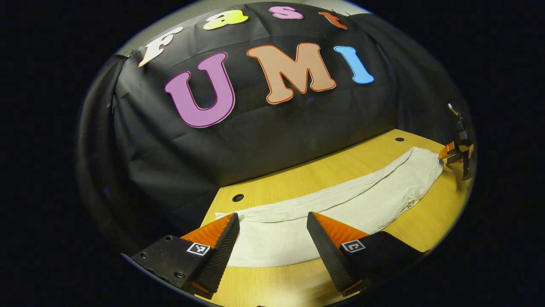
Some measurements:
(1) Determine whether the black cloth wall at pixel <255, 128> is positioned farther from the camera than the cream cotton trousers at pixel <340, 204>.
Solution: Yep
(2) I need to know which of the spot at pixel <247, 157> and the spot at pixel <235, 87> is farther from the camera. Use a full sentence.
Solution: Seen from the camera, of the spot at pixel <247, 157> and the spot at pixel <235, 87> the further one is the spot at pixel <247, 157>.
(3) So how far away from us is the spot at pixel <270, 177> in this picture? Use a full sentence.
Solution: Looking through the camera, the spot at pixel <270, 177> is about 0.590 meters away.
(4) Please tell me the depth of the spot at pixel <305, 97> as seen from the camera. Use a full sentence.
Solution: The spot at pixel <305, 97> appears at a camera distance of 0.480 meters.
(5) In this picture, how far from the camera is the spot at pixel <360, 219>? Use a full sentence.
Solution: Relative to the camera, the spot at pixel <360, 219> sits at a depth of 0.225 meters.
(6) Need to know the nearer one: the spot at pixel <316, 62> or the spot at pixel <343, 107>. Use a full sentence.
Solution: The nearer to the camera, of the spot at pixel <316, 62> and the spot at pixel <343, 107>, is the spot at pixel <316, 62>.
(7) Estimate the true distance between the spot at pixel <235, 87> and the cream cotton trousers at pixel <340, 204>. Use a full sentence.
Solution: The distance from the spot at pixel <235, 87> to the cream cotton trousers at pixel <340, 204> is 0.542 meters.
